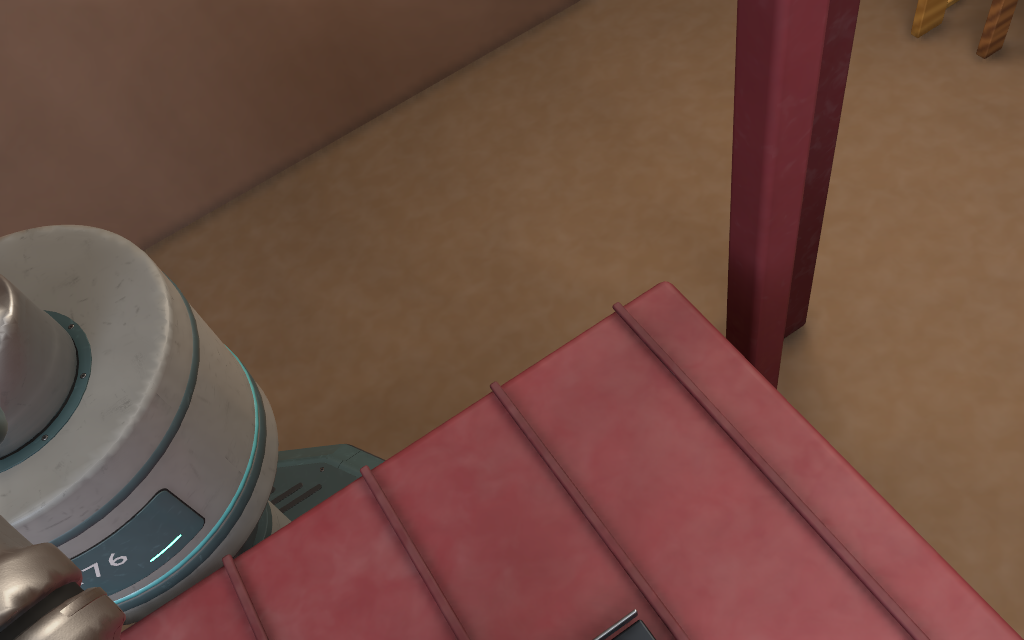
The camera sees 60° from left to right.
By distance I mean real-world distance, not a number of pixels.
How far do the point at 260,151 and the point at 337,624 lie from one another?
4.943 ft

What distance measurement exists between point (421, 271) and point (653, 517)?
117.7 cm

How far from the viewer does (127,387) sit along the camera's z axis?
783mm

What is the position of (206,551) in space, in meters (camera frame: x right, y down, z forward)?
(-0.312, 0.237, 0.913)

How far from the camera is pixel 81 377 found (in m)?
0.796

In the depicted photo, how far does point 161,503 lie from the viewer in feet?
2.715

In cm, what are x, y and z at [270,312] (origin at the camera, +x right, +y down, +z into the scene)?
(-52.6, -1.6, 194.8)

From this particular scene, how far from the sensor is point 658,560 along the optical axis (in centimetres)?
82.0

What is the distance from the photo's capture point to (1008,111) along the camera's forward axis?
6.188 ft

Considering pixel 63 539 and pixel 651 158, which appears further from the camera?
pixel 651 158

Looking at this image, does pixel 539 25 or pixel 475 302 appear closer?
pixel 475 302

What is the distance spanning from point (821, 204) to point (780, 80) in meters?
0.652

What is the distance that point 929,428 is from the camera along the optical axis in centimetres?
154.3

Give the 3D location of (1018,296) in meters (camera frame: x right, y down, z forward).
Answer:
(0.934, -0.043, 1.649)

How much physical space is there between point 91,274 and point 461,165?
129.4cm

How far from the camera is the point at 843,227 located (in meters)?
1.801

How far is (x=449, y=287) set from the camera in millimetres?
1898

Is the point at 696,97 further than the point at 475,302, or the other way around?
the point at 696,97

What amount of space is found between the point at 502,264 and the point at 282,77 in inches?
26.11

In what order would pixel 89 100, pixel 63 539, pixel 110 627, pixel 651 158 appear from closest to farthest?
pixel 110 627, pixel 63 539, pixel 89 100, pixel 651 158

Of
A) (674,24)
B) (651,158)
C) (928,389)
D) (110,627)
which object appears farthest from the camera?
(674,24)

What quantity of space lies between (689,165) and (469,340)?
627mm

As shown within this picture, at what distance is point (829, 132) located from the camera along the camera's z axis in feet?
4.135
